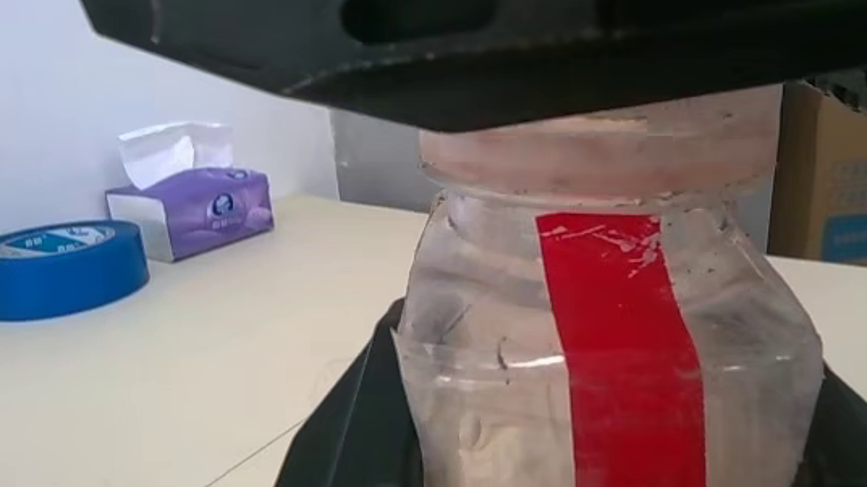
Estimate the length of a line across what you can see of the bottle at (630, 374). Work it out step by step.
True size ≈ 4.1 cm
Edge pixels: (411, 404), (820, 349)
Size in pixels = √((820 - 411)² + (404 - 349)²) = 413 px
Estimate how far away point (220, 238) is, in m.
0.62
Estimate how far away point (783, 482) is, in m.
0.06
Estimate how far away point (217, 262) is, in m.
0.58
